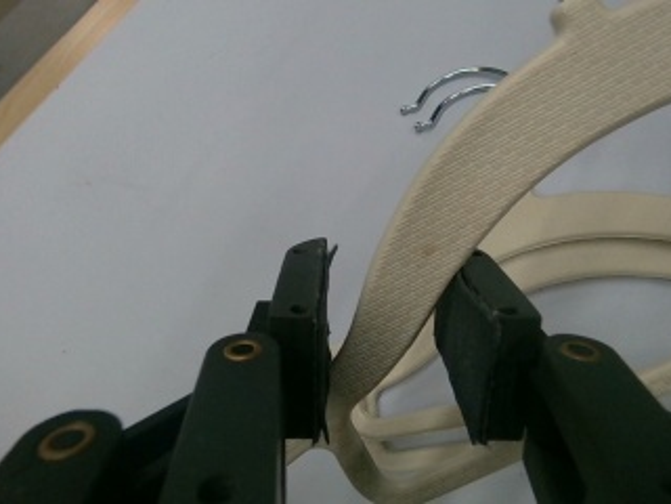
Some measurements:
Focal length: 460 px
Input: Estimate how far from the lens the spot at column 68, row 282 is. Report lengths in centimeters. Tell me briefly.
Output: Somewhere near 22.4 centimeters.
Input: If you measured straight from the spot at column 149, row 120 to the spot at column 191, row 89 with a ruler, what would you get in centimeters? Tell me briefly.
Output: Somewhere around 3.1 centimeters.
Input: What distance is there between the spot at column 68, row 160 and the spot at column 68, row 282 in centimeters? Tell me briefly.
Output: About 8.8 centimeters.
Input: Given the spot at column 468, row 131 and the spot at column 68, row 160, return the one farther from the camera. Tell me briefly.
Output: The farther one is the spot at column 68, row 160.
